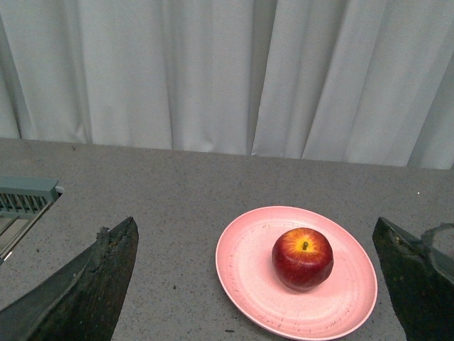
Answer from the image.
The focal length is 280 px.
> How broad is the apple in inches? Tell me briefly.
I'd put it at 3.1 inches.
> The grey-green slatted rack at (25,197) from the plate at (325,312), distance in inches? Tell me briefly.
They're about 23.4 inches apart.
